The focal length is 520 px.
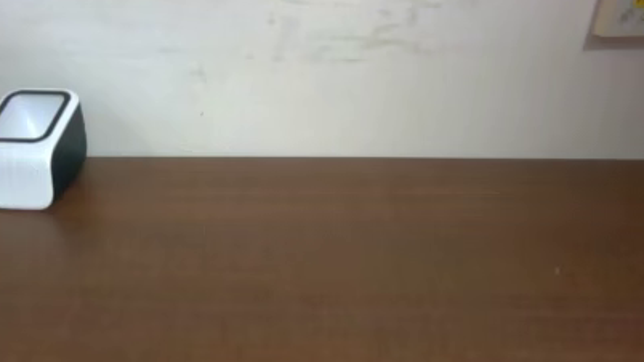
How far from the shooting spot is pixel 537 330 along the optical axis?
1.229ft

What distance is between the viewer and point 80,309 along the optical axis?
0.36 m

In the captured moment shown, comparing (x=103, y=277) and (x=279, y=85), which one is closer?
(x=103, y=277)

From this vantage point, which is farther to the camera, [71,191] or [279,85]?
[279,85]

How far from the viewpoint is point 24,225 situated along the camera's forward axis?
45.9cm

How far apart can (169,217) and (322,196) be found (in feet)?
0.52

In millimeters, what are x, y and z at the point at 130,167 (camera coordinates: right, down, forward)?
(-224, -16, 586)

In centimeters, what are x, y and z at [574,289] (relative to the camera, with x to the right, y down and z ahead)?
(19.3, 8.5, 42.4)

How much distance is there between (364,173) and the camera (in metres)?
0.60

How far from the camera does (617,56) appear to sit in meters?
0.62

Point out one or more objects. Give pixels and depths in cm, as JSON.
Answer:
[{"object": "brown table", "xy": [324, 308], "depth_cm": 38.1}, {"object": "small white scanner", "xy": [24, 148], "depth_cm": 46.8}, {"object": "pale wall", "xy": [305, 42], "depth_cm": 58.2}]

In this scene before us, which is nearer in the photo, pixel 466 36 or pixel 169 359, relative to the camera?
pixel 169 359

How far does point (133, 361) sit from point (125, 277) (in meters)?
0.10

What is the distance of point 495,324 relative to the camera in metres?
0.38

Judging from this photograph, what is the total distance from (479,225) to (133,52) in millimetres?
406

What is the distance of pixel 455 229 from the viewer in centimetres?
49.7

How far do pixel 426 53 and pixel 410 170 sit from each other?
0.13 meters

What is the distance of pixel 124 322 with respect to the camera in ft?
1.15
